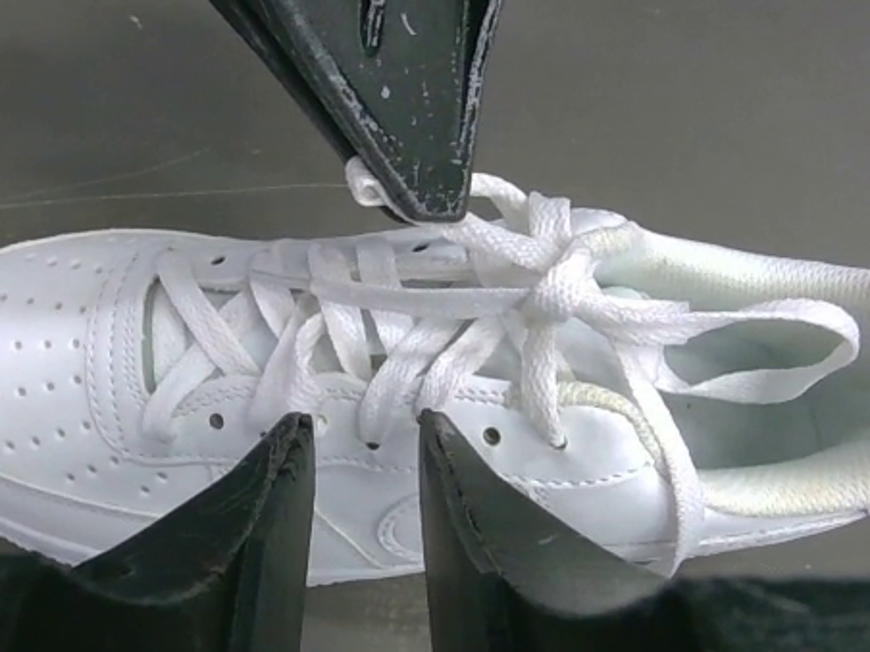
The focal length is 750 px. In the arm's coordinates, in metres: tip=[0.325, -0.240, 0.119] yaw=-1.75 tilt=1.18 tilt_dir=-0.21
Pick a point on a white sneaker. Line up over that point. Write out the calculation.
White sneaker: pixel (64, 377)
Where the gripper would land: (358, 447)
Offset right in the image ≈ -0.073 m
Offset up in the image ≈ 0.019 m
Image right, in the arm's axes = (cos(yaw), sin(yaw)) = (cos(-1.75), sin(-1.75)) = (-0.178, -0.984)
Image up, in the arm's axes = (-sin(yaw), cos(yaw)) = (0.984, -0.178)
Move = offset right × image right + offset up × image up = -0.073 × (-0.178, -0.984) + 0.019 × (0.984, -0.178) = (0.032, 0.068) m
Target = tip + move = (0.325, -0.240) + (0.032, 0.068) = (0.357, -0.172) m
Distance to move = √(0.032² + 0.068²) = 0.075 m
Lined up to begin with (within 0.02 m)? 0.075 ≥ 0.02, so no
